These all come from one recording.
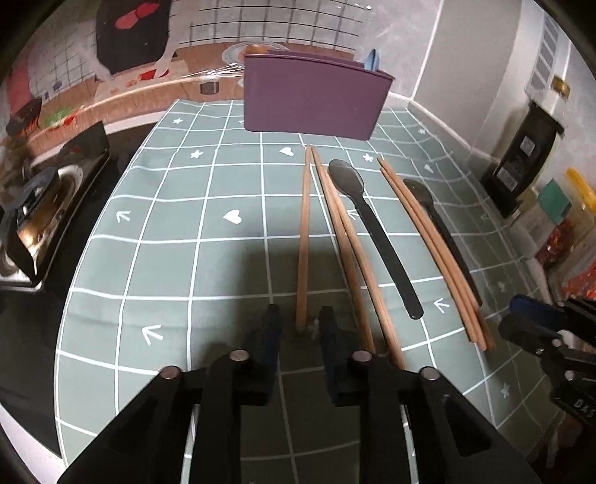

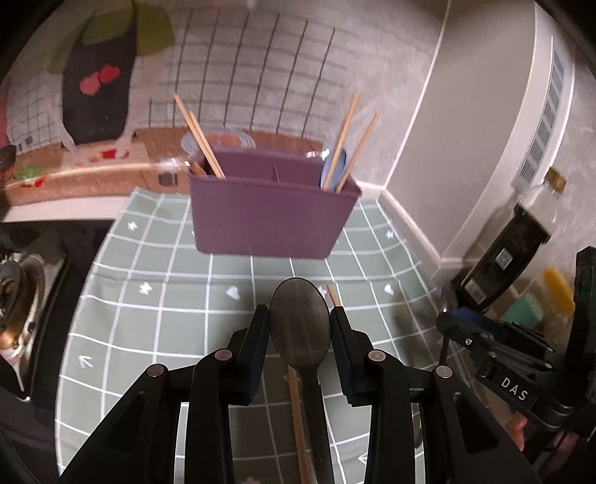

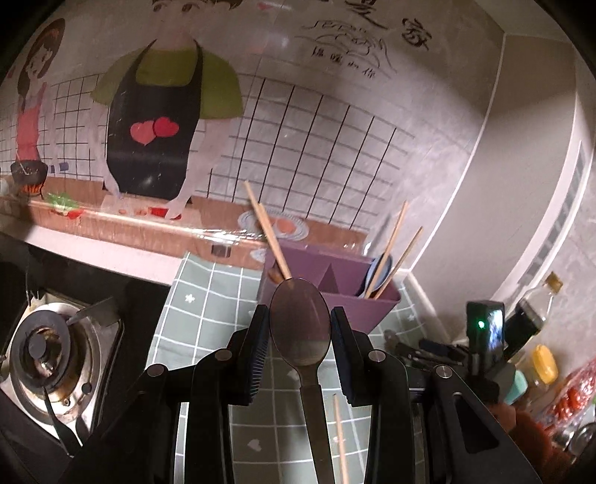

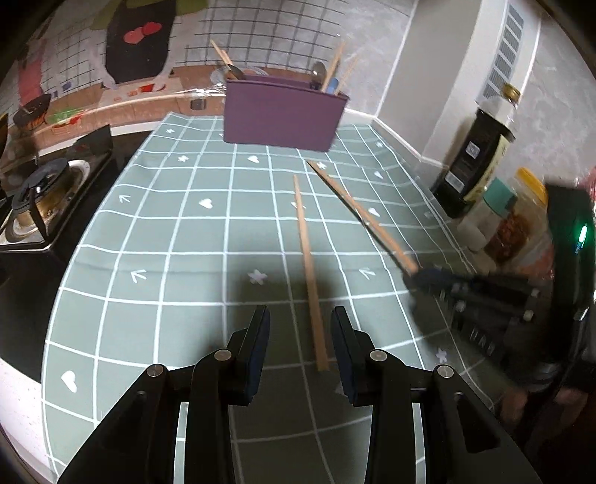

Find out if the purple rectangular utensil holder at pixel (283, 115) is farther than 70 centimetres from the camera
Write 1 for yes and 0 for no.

0

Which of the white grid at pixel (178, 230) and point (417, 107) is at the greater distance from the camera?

Point (417, 107).

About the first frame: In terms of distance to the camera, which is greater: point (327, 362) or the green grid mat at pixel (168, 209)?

The green grid mat at pixel (168, 209).

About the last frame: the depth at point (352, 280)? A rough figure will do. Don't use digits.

Twenty centimetres.

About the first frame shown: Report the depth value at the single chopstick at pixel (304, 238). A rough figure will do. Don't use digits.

Seventeen centimetres.

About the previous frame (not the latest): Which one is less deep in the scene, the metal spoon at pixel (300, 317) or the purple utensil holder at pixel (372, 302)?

The metal spoon.

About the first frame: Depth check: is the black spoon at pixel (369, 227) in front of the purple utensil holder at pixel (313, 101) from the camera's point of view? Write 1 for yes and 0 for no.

1

